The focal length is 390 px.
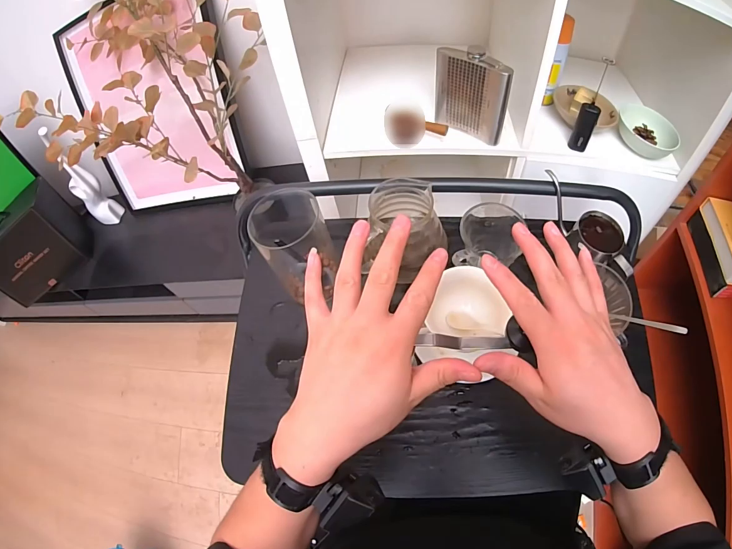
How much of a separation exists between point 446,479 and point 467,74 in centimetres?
57.3

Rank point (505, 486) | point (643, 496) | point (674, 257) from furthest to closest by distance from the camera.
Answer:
1. point (674, 257)
2. point (505, 486)
3. point (643, 496)

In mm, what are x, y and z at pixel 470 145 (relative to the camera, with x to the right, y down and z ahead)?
(175, -227, 624)

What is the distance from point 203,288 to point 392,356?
3.564 ft

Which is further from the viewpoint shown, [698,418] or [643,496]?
[698,418]

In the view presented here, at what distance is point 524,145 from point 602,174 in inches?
6.68

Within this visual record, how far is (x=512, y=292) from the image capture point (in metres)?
0.244

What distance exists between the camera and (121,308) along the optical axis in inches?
51.30

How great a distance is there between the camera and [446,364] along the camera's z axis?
25.0 centimetres

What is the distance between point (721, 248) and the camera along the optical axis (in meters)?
0.487

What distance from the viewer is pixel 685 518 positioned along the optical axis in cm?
20.3

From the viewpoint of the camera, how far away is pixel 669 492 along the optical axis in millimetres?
209

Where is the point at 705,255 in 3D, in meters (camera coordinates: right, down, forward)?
(0.665, -0.056, 0.542)

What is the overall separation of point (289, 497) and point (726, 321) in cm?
82.7

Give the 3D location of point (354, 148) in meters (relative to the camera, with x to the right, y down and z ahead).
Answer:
(-0.023, -0.227, 0.666)

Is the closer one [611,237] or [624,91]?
[611,237]

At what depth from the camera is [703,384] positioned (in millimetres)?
643

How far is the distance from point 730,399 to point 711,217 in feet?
1.164

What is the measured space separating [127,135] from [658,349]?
4.169ft

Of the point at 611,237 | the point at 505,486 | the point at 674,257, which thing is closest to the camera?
the point at 505,486

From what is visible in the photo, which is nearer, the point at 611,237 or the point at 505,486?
the point at 505,486

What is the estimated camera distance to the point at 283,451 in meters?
0.260

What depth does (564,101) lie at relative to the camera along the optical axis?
603mm
